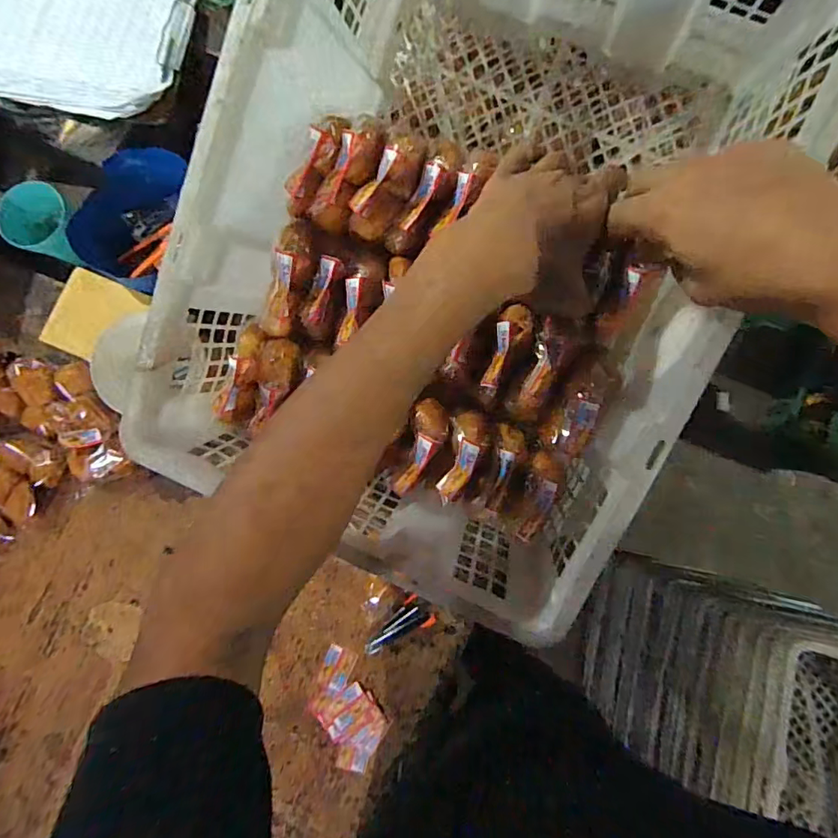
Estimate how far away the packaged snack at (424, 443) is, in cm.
41.0
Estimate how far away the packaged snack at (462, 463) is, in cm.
40.6
